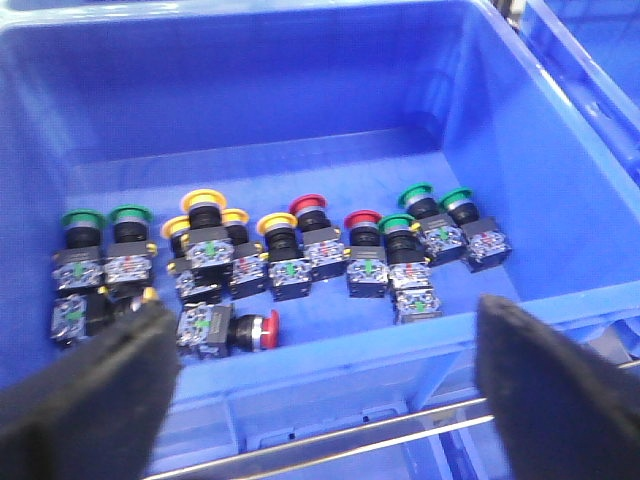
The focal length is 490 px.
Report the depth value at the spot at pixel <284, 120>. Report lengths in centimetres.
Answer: Its depth is about 52.2 cm.
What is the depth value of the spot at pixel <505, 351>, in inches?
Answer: Close to 3.9 in.
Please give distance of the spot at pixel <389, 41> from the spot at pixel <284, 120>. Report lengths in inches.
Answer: Roughly 5.2 in in a straight line.
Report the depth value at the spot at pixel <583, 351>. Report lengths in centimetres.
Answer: Its depth is about 8.3 cm.
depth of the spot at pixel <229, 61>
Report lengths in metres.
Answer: It's about 0.447 m away.
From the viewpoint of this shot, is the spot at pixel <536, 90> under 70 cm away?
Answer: Yes
